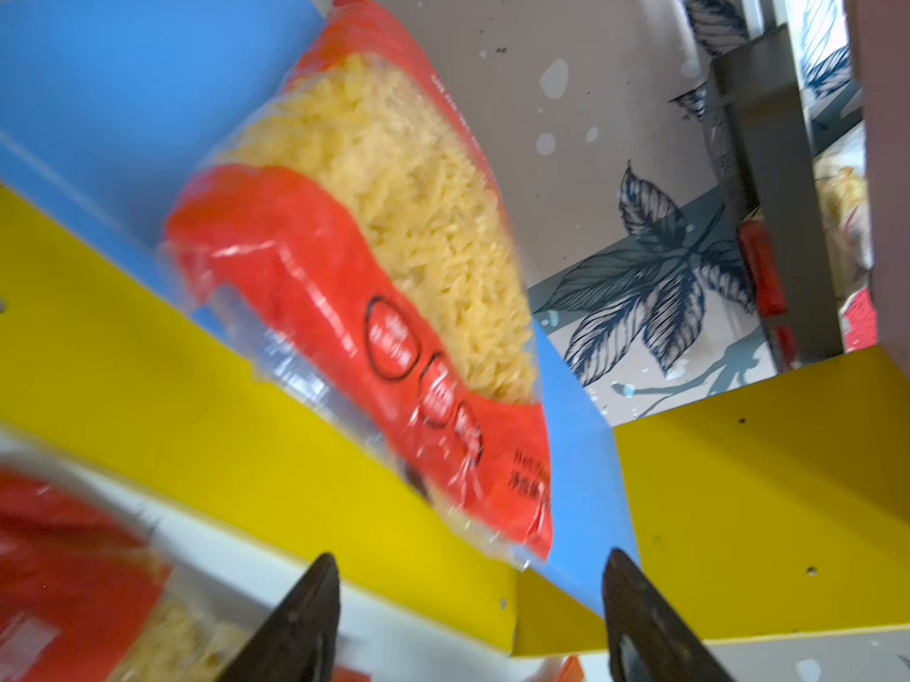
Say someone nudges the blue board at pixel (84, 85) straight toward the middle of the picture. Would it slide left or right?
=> right
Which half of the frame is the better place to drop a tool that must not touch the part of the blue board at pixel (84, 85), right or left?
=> right
